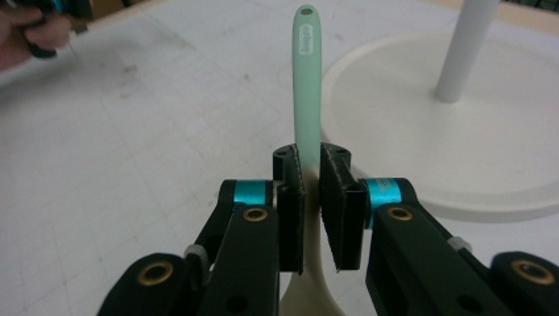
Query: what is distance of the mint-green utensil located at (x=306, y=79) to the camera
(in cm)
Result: Looks like 9.4cm.
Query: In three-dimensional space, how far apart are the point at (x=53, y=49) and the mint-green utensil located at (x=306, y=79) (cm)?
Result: Close to 36.7cm.
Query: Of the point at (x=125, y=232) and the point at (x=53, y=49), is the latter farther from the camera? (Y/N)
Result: Y
